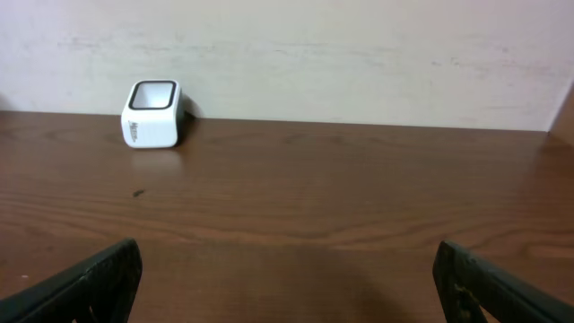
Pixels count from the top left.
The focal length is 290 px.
Which direction and how far sideways to align the fingertips with the white barcode scanner at pixel [154, 111]? [cm] Return JSON. Use signs: + is right.
Answer:
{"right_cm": -21.5}
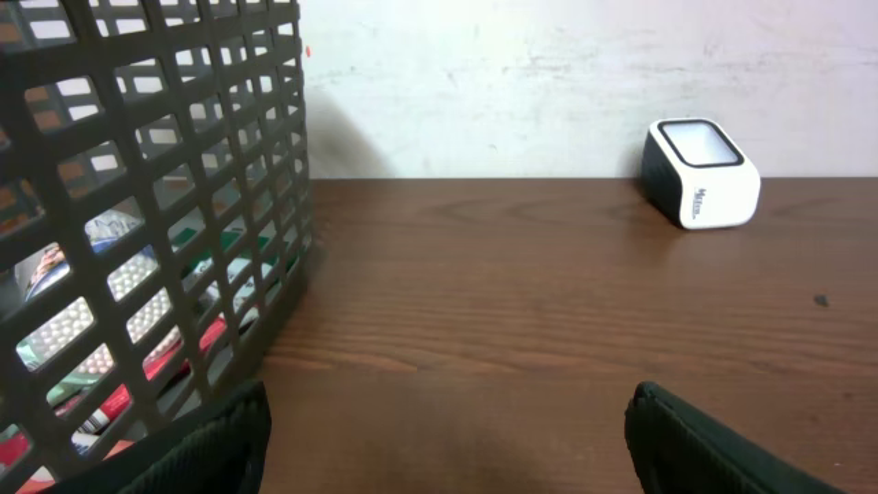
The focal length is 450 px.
Which direction and how far sideways to align the fingertips with the grey basket at pixel [154, 109]? [cm] Return JSON. Use signs: + is right.
Answer:
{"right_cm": -11.7}
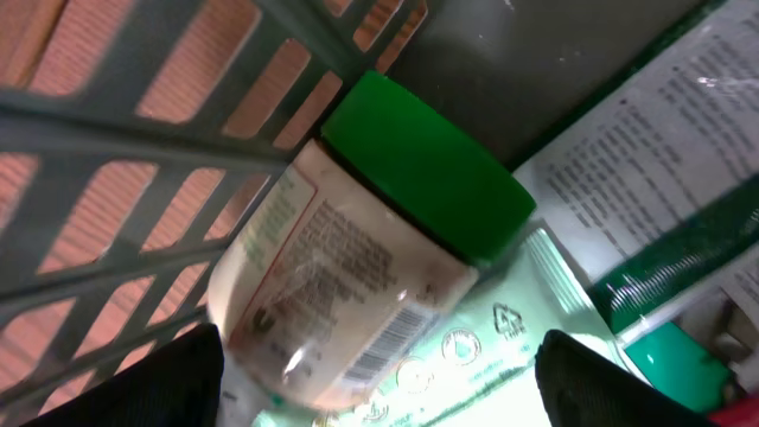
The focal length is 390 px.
Which direction and how far sideways to align the fingertips with the green-lidded jar at pixel [394, 209]? [cm] Return JSON. Count right as positive.
Answer:
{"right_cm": 0.4}
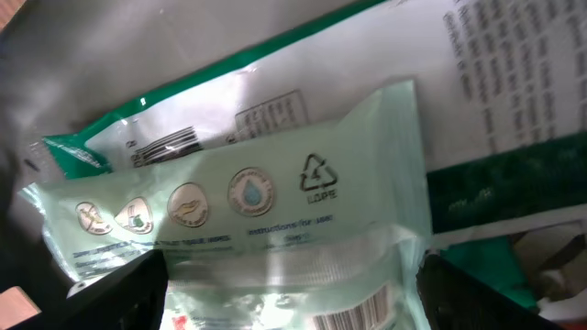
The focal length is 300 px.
Which direction and how far sideways to align the fingertips with the pale mint packet at pixel [284, 215]? [cm] Return JSON. Use signs: + is right.
Answer:
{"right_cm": -0.2}
